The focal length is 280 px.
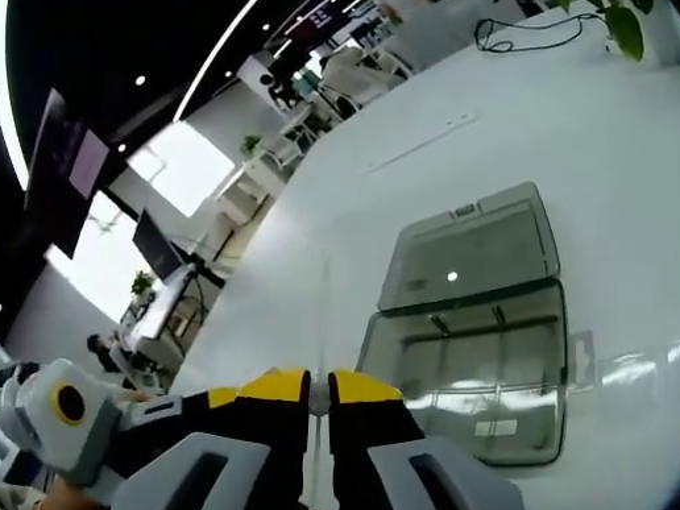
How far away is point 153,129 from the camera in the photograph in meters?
4.220

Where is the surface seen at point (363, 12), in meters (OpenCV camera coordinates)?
(0.638, -5.352, 4.428)

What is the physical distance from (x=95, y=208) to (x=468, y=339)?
5269 mm

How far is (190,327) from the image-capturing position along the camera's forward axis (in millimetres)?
3264

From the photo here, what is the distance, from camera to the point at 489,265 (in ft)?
0.682

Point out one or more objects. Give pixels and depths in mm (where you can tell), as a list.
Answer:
- box [477, 367]: 188 mm
- divider [322, 319]

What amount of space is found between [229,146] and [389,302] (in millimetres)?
5811

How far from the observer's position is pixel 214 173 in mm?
4874

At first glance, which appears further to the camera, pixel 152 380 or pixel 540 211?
pixel 152 380

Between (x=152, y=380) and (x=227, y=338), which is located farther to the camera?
(x=152, y=380)

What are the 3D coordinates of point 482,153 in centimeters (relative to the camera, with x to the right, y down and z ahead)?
(20.8, -14.3, 34.4)

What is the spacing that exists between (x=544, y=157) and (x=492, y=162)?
0.079 metres

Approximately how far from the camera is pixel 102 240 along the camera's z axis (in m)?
3.337

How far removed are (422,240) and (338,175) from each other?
465mm

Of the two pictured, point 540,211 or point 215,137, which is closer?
point 540,211

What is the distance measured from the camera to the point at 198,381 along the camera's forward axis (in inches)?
19.74

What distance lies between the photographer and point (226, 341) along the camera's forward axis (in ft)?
1.739

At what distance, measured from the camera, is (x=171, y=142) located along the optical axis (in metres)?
4.425
